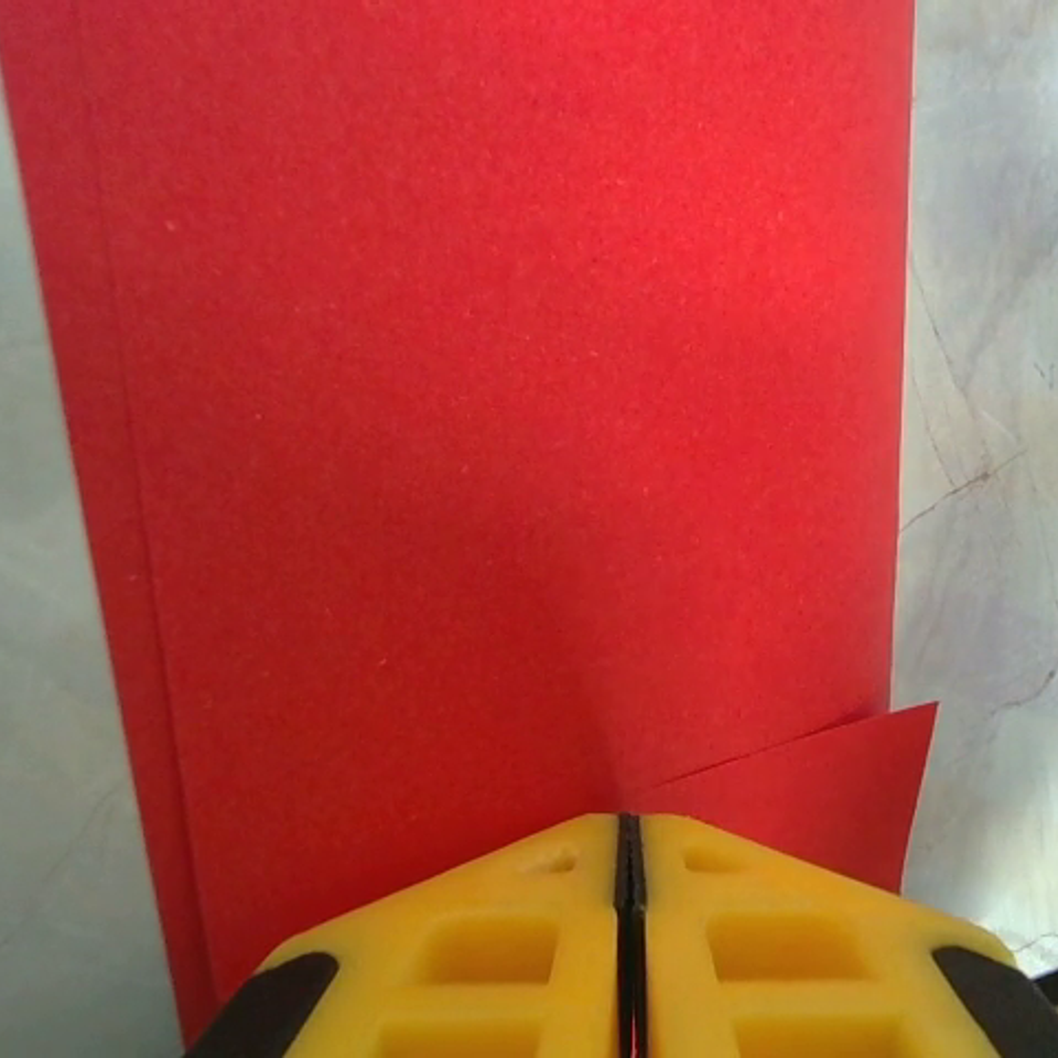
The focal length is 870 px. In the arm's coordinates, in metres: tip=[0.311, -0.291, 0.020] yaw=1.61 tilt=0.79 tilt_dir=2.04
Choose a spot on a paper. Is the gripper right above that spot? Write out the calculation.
Paper: at (481, 395)
Where the gripper would land: (612, 849)
Offset right in the image ≈ -0.016 m
Offset up in the image ≈ 0.050 m
Image right, in the arm's axes = (cos(yaw), sin(yaw)) = (cos(1.61), sin(1.61)) = (-0.039, 0.999)
Image up, in the arm's axes = (-sin(yaw), cos(yaw)) = (-0.999, -0.039)
Move = offset right × image right + offset up × image up = -0.016 × (-0.039, 0.999) + 0.050 × (-0.999, -0.039) = (-0.049, -0.018) m
Goal = tip + move = (0.311, -0.291) + (-0.049, -0.018) = (0.262, -0.309) m
Length of the move = √((-0.049)² + (-0.018)²) = 0.052 m
Lined up (within 0.02 m)? 0.052 ≥ 0.02, so no
